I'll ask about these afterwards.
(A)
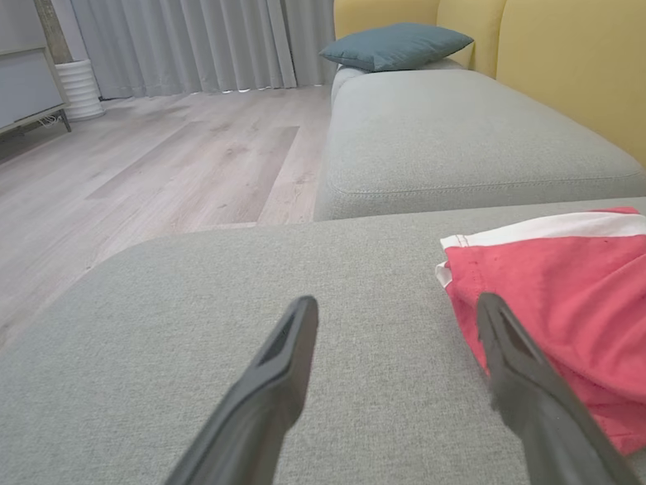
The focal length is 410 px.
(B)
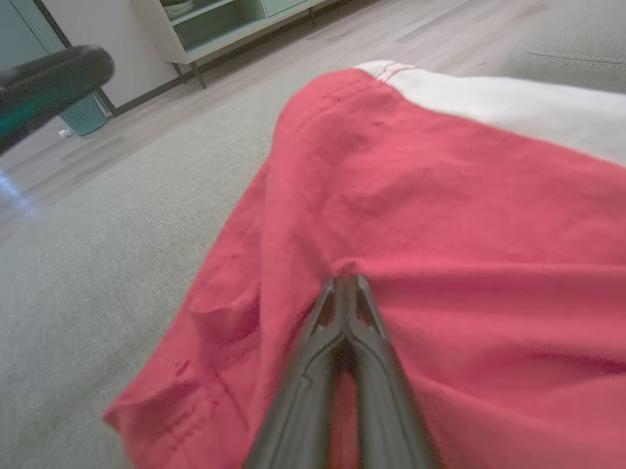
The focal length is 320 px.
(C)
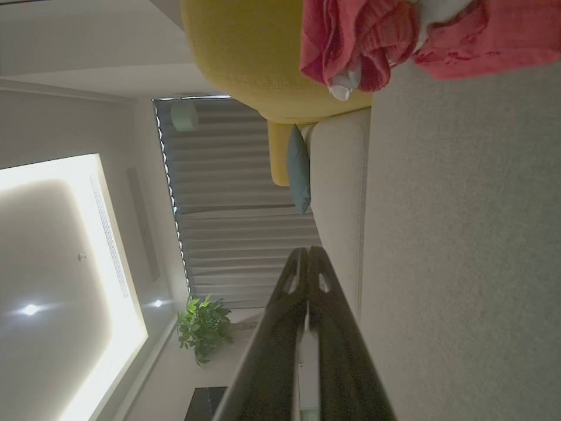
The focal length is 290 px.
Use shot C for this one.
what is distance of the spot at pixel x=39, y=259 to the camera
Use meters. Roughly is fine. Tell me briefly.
Roughly 2.3 m.
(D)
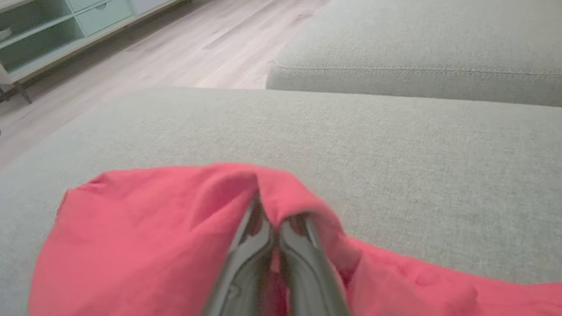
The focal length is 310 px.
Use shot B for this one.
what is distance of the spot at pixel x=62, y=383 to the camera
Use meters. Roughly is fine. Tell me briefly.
Somewhere near 0.2 m.
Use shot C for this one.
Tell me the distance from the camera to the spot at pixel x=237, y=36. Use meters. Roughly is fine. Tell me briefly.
Depth: 0.5 m.
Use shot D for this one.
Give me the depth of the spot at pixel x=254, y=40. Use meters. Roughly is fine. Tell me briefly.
It's 1.8 m away.
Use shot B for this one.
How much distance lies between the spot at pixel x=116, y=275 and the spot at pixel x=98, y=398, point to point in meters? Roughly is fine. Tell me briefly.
Just about 0.1 m.
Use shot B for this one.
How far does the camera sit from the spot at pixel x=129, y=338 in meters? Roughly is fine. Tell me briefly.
I'd estimate 0.2 m.
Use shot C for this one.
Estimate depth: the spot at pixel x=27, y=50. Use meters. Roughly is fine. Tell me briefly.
The spot at pixel x=27, y=50 sits about 1.8 m away.
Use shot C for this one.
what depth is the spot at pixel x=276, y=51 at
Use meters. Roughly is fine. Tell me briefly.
0.5 m, roughly.
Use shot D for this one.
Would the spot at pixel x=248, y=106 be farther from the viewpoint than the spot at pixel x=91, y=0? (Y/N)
N.
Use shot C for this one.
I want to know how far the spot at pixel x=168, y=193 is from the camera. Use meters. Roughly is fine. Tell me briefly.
About 4.0 m.
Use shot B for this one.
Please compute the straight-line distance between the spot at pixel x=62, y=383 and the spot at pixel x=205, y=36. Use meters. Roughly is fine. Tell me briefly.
Just about 2.2 m.
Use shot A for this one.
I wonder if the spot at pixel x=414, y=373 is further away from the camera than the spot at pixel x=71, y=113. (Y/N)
N.
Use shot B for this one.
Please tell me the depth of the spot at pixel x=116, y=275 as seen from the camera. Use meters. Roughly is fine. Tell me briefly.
Its depth is about 0.2 m.
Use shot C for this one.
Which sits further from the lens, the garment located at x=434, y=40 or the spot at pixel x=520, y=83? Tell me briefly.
I'd go with the garment located at x=434, y=40.
